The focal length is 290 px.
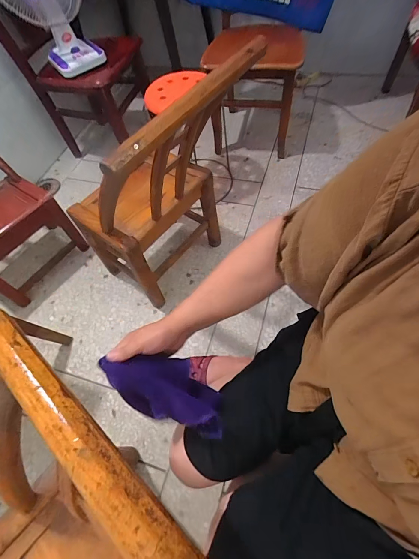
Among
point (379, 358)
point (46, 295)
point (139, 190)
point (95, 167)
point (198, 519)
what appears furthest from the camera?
point (95, 167)

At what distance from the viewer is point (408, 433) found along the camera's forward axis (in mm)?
232

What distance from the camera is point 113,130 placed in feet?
4.943

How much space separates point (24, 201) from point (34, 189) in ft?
0.232

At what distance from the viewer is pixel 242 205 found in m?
1.312

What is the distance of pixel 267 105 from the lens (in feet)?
4.304

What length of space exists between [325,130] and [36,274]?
1.507 meters

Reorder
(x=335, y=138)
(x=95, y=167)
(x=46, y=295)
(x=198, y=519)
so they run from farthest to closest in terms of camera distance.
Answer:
(x=95, y=167), (x=335, y=138), (x=46, y=295), (x=198, y=519)

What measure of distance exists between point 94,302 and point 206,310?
829 millimetres

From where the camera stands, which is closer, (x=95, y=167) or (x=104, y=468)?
(x=104, y=468)

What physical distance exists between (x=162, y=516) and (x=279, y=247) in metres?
0.291

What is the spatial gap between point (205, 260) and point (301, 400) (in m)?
0.828

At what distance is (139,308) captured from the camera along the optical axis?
1.114 m

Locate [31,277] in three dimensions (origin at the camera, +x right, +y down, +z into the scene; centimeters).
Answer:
(-73.2, -0.8, 119.5)

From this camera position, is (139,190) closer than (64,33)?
Yes

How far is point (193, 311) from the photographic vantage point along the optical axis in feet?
1.451

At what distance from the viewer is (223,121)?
1528 millimetres

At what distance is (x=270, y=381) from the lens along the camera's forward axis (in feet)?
1.620

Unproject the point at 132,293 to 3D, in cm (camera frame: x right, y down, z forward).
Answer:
(-30.6, 5.4, 115.5)

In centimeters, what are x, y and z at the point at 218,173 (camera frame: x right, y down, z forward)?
(4.5, -51.1, 140.6)

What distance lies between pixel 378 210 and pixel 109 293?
3.540 ft

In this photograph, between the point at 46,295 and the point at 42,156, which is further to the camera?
the point at 42,156

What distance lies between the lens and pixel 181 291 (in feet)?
3.728
